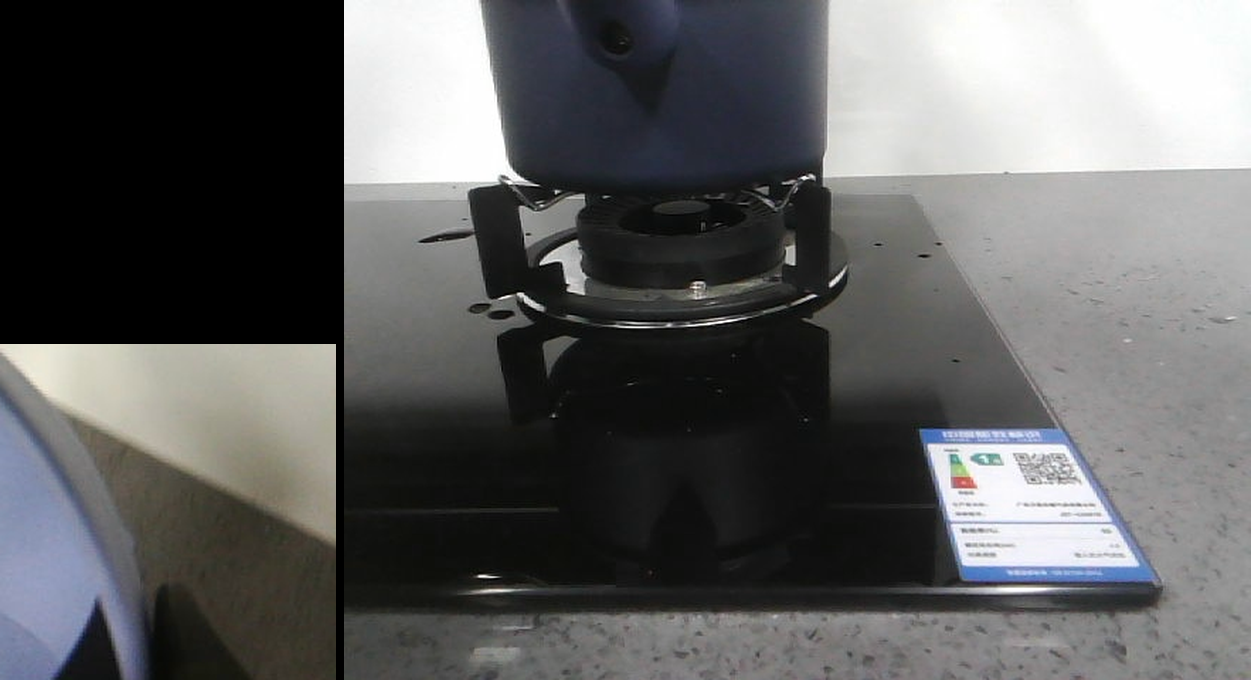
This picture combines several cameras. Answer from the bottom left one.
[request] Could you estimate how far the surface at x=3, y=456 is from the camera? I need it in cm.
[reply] about 13.6cm
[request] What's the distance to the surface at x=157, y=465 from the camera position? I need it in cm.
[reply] about 45.6cm
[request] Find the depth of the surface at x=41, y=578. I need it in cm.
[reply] about 14.3cm
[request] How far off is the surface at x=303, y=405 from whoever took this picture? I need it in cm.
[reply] about 34.4cm
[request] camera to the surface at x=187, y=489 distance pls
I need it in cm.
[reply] about 44.6cm
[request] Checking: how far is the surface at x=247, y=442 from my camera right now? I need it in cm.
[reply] about 39.0cm
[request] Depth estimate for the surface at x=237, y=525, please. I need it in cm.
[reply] about 42.7cm
